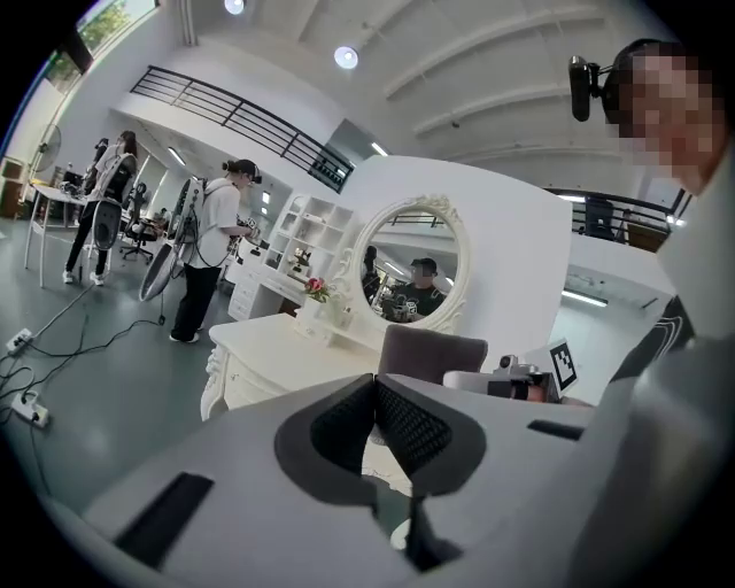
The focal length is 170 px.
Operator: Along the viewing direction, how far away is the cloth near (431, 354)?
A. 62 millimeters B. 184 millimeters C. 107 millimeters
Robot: B
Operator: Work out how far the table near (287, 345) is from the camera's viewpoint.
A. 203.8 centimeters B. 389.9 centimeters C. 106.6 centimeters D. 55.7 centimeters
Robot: D
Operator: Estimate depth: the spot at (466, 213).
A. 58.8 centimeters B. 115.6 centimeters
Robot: B
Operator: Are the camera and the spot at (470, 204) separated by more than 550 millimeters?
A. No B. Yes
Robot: B
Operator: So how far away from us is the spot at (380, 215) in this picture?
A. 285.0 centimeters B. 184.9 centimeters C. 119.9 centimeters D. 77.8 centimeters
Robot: D
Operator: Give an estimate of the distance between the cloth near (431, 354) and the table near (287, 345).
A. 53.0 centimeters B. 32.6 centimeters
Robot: A
